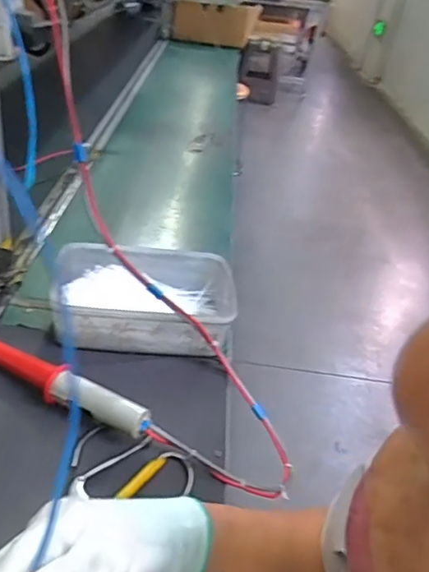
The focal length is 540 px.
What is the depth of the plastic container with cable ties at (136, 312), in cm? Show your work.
Edges: (66, 292), (237, 305)
Actual span ≈ 21.9 cm
Span in the image = √((237 − 66)² + (305 − 292)²) = 171 px
Distance = focal length × actual span ÷ span in the image = 540 × 21.9 ÷ 171 = 69.2 cm
